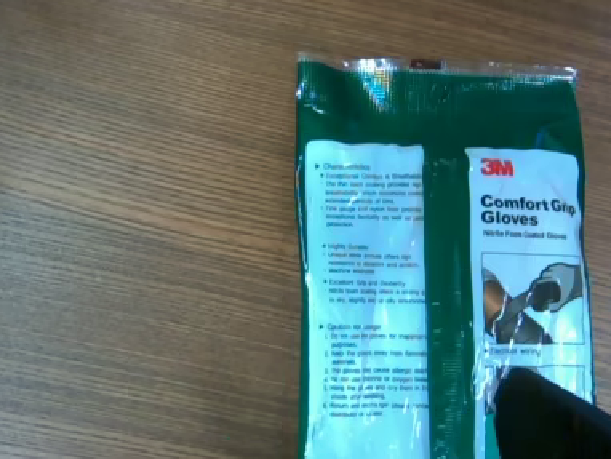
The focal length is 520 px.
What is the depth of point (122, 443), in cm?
22.1
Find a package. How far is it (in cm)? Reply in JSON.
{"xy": [442, 176], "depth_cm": 23.0}
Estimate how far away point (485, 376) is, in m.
0.22
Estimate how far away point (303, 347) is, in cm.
21.9
